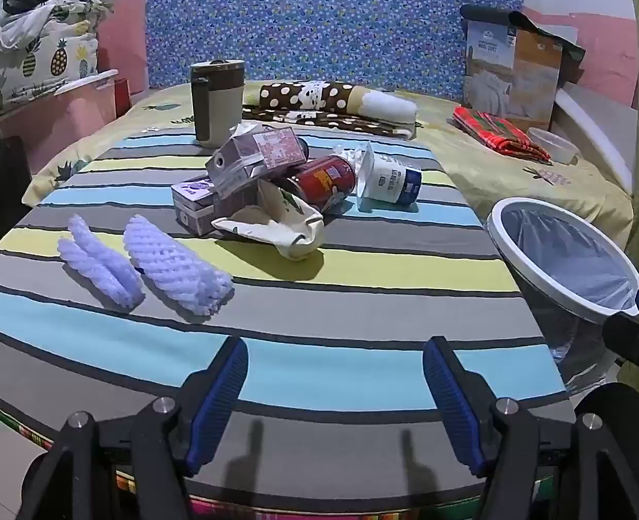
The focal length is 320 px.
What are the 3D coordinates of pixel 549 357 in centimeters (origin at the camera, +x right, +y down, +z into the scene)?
(17.2, 7.4, 18.6)

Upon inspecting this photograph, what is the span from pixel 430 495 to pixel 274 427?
0.288 feet

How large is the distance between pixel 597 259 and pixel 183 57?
1.732 m

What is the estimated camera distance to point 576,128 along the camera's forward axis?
0.949 meters

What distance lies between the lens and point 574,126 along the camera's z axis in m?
0.952

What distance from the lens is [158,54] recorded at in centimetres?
121.1

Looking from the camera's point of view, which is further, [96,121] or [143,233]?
[96,121]

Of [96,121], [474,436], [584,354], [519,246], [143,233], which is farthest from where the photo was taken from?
[96,121]

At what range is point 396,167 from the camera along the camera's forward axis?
31.1 centimetres

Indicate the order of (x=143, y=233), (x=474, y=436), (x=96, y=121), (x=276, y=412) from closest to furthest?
(x=474, y=436), (x=276, y=412), (x=143, y=233), (x=96, y=121)

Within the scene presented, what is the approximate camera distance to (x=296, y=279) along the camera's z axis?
23.9 centimetres

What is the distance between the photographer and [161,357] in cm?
17.2

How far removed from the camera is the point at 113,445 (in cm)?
5.9

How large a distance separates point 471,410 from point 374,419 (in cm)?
9.6

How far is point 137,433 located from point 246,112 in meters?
0.920

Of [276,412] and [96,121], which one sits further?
[96,121]

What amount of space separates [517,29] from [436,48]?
503mm

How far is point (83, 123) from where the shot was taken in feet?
2.731

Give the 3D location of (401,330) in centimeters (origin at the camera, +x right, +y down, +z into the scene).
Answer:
(5.5, 4.7, 20.5)

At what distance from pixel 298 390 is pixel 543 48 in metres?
1.484

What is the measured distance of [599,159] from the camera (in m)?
0.840

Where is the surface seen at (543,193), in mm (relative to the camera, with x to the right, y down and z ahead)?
(567, -168, 653)
